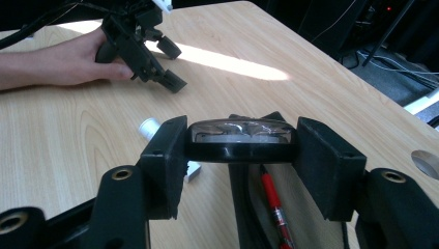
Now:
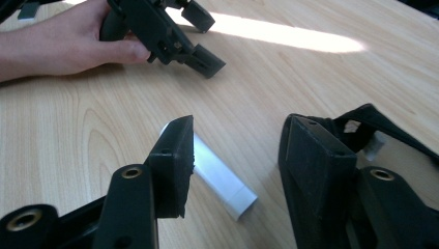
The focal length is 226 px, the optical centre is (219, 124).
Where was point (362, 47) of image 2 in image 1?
[285, 77]
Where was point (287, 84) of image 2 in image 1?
[230, 100]
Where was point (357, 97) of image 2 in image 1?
[275, 110]
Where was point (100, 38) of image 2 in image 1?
[96, 60]
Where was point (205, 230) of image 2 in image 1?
hidden
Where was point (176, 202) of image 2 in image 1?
on the gripper
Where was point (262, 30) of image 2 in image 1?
[216, 60]
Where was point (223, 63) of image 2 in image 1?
[185, 83]
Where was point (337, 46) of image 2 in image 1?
[268, 75]
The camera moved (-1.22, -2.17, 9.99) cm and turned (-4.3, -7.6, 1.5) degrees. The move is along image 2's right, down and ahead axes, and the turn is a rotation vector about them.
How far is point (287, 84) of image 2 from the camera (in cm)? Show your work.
In image 1: (230, 100)
Lens distortion: small
Corrected for the turn = (230, 100) rotated by (4.3, 7.6, -1.5) degrees = (260, 81)
Shift in x = 260 - 287 = -27 px
Pixels from centre = 260 - 219 = 41 px
Depth = (focal length * move right - pixels from centre * move ahead) / shift = (226 * (-1.22) - 41 * 9.99) / (-27) = (-275.72 - 409.59) / (-27) = -685.31 / (-27) = 25.4 cm
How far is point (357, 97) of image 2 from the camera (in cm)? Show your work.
In image 1: (275, 110)
Lens distortion: small
Corrected for the turn = (275, 110) rotated by (4.3, 7.6, -1.5) degrees = (308, 90)
Shift in x = 308 - 357 = -49 px
Pixels from centre = 308 - 219 = 89 px
Depth = (focal length * move right - pixels from centre * move ahead) / shift = (226 * (-1.22) - 89 * 9.99) / (-49) = (-275.72 - 889.11) / (-49) = -1164.83 / (-49) = 23.8 cm
